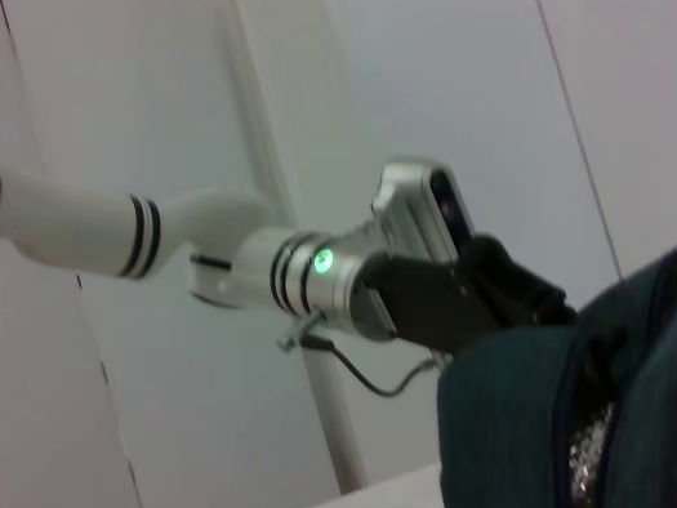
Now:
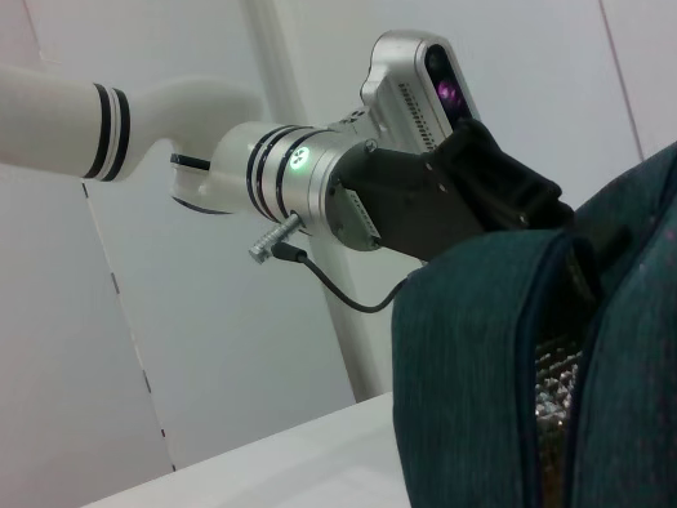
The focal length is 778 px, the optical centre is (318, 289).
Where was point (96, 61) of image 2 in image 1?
[91, 158]
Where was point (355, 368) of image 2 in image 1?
[340, 454]
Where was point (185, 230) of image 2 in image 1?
[173, 318]
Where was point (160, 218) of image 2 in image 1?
[149, 307]
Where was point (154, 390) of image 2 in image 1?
[139, 479]
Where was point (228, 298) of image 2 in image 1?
[215, 385]
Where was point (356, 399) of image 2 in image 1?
[341, 487]
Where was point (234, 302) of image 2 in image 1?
[220, 389]
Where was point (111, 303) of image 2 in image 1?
[98, 392]
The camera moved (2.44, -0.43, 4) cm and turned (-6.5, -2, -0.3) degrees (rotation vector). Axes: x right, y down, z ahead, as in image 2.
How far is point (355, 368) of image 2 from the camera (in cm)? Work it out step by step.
Match in image 1: (340, 454)
Lens distortion: small
Without the rotation = (340, 454) rotated by (6.5, 2, 0.3) degrees = (366, 364)
Disparity in x = 366 - 355 = 11 px
Pixels from centre = 366 - 318 = 48 px
Depth = (focal length × move right - pixels from centre × move ahead) / disparity = (778 × 2.44 - 48 × 4) / 11 = (1898.32 - 192) / 11 = 1706.32 / 11 = 155.1 cm
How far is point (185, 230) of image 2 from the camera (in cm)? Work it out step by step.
Match in image 1: (173, 318)
Lens distortion: small
Without the rotation = (173, 318) rotated by (6.5, 2, 0.3) degrees = (201, 229)
Disparity in x = 201 - 185 = 16 px
Pixels from centre = 201 - 318 = -117 px
Depth = (focal length × move right - pixels from centre × move ahead) / disparity = (778 × 2.44 - (-117) × 4) / 16 = (1898.32 - (-468)) / 16 = 2366.32 / 16 = 147.9 cm
